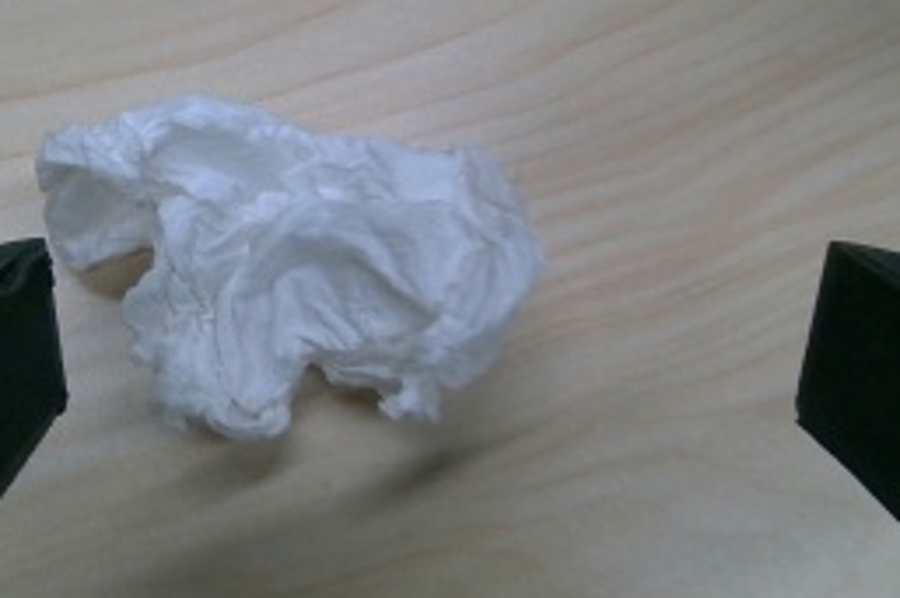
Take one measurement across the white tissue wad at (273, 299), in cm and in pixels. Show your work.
True span ≈ 5.4 cm
Opposite edges: (246, 440), (306, 131)
Span in the image = √((306 - 246)² + (440 - 131)²) = 315 px
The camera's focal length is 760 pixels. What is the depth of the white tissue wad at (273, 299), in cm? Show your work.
Depth = focal length · true span / span in the image = 760 · 5.4 / 315 = 13.0 cm
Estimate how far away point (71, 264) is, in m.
0.140
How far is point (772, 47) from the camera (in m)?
0.178
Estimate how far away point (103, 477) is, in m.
0.127
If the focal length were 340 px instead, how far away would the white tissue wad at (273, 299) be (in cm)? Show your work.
Depth = focal length · true span / span in the image = 340 · 5.4 / 315 = 5.8 cm
